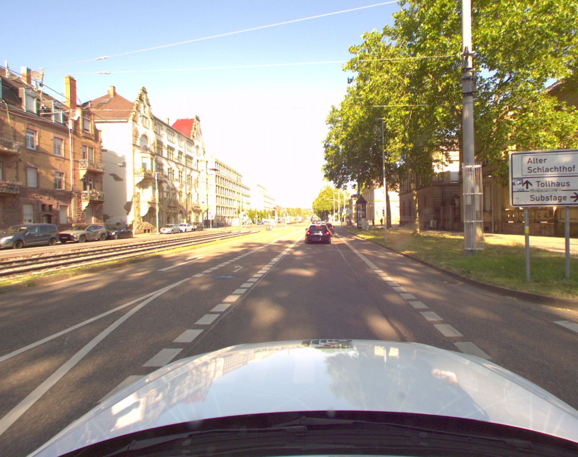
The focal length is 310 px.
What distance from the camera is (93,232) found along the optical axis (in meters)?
32.2

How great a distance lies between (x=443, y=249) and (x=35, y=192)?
3572 cm

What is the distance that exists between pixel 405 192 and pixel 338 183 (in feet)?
48.8

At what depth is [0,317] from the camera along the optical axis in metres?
5.77

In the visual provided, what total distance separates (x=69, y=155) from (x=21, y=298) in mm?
34646

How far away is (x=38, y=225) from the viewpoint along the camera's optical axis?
26810 millimetres

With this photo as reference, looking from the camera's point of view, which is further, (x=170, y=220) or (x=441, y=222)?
(x=170, y=220)

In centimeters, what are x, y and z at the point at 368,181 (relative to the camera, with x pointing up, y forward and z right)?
(528, 3476, 930)

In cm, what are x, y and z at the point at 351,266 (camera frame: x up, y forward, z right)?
(-132, 1082, 228)

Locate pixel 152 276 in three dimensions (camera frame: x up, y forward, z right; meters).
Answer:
(-1.36, 9.55, -3.86)

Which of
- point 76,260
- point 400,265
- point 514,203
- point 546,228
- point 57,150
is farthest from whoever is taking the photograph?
point 57,150

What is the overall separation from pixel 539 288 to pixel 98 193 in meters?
42.2

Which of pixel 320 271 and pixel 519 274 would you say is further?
pixel 320 271

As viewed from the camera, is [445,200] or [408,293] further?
[445,200]

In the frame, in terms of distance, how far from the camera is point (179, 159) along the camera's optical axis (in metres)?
62.1

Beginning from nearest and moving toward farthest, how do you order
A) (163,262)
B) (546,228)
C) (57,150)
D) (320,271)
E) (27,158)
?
1. (320,271)
2. (163,262)
3. (546,228)
4. (27,158)
5. (57,150)

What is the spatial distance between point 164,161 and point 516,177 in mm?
56942

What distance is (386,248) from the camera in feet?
57.2

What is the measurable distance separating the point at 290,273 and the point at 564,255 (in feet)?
28.7

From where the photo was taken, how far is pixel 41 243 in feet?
87.0

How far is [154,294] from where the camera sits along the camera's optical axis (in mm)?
7134

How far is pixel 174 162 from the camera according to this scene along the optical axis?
5954cm

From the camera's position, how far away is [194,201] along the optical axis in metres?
68.6
